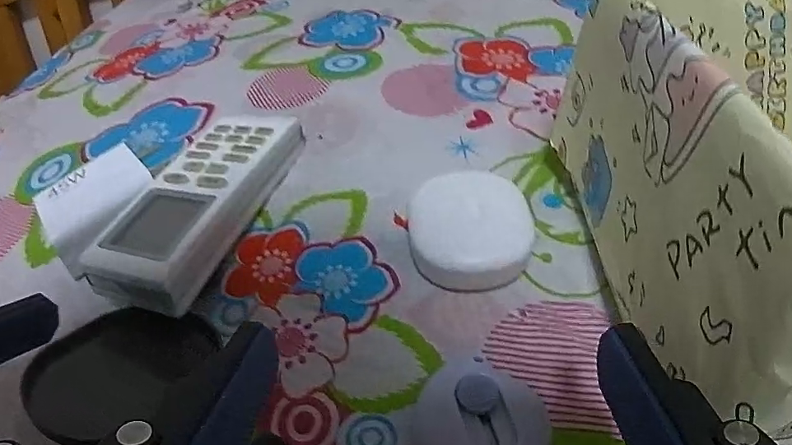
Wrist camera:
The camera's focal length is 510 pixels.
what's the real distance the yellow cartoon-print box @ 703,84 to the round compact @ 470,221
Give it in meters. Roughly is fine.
It's about 0.10 meters.
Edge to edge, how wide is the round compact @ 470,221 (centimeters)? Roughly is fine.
That'd be about 5 centimeters.
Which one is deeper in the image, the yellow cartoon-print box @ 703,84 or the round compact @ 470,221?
The round compact sits farther back.
